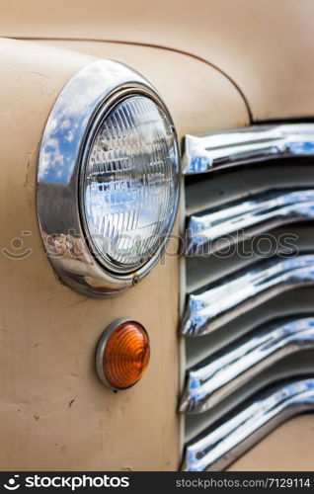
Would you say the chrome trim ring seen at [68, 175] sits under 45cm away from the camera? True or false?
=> false
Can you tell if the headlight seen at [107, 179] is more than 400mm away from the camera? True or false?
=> true
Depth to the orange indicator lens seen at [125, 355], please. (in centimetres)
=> approx. 104.9cm
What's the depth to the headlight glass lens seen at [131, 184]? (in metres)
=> approx. 0.979m
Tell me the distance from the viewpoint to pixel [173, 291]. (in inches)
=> approx. 44.5in
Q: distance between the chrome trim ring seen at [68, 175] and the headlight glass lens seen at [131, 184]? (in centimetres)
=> approx. 6.8cm
